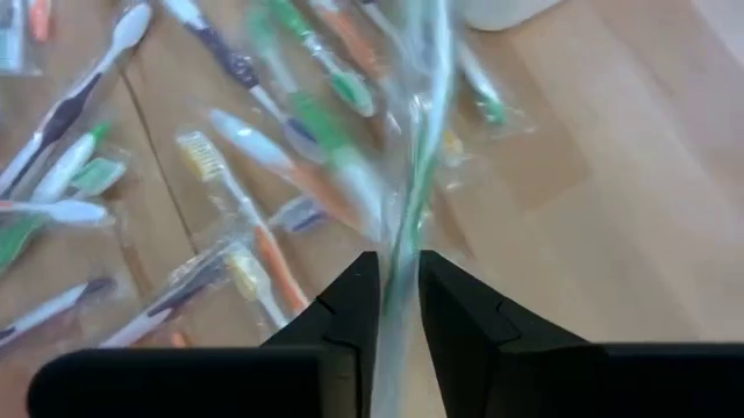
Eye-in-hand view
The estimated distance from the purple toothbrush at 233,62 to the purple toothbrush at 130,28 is 3.0 in.
